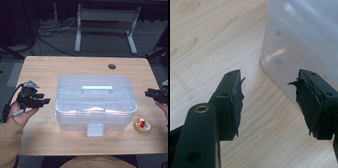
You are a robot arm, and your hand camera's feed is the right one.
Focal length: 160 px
| depth at point column 262, row 140 | 18.9 cm |
| closer to viewer point column 228, row 86 vs point column 299, row 43 | point column 228, row 86 |
| direct distance point column 262, row 140–point column 245, row 120 | 3.1 cm |
